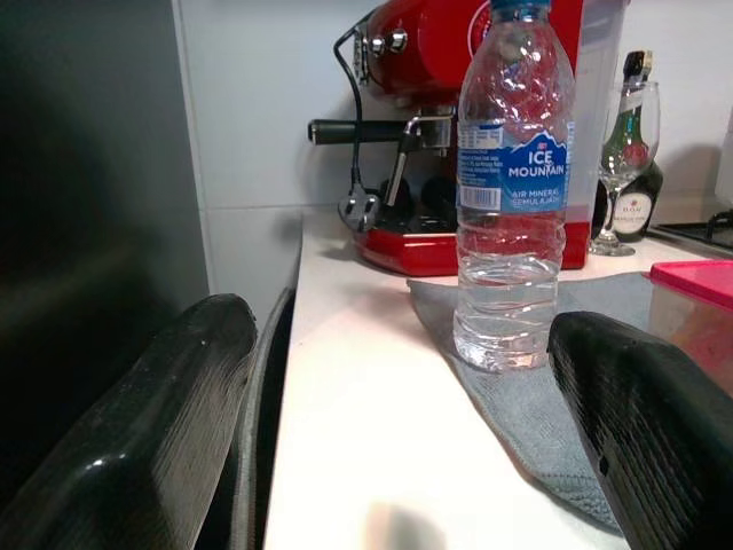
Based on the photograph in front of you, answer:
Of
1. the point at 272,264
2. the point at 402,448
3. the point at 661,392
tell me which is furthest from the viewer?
the point at 272,264

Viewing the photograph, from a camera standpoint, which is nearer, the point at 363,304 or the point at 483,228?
the point at 483,228

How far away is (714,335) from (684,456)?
0.208 meters

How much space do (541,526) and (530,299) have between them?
12.8 cm

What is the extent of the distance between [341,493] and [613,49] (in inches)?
18.25

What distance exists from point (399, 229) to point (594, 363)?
0.412m

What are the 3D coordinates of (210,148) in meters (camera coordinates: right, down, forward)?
(-0.215, -0.172, 0.627)

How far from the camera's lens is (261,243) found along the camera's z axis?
678 millimetres

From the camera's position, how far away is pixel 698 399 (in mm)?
60

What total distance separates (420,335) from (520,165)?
14.8 centimetres

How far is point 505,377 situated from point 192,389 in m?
0.231

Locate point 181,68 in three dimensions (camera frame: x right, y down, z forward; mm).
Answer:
(-240, -265, 591)

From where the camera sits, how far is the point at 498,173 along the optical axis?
240mm

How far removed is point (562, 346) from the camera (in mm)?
94

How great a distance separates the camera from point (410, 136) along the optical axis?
1.487 ft

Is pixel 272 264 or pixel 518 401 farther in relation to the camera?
pixel 272 264

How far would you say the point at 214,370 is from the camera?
0.075m

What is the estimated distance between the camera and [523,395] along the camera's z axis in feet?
0.816

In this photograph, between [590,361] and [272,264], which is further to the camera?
[272,264]

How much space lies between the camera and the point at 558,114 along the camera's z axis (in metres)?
0.234

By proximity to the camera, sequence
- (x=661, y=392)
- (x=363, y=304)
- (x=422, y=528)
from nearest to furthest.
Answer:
(x=661, y=392), (x=422, y=528), (x=363, y=304)

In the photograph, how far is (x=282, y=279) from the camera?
0.699 metres

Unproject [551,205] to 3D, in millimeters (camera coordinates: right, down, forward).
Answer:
(96, -37, 245)
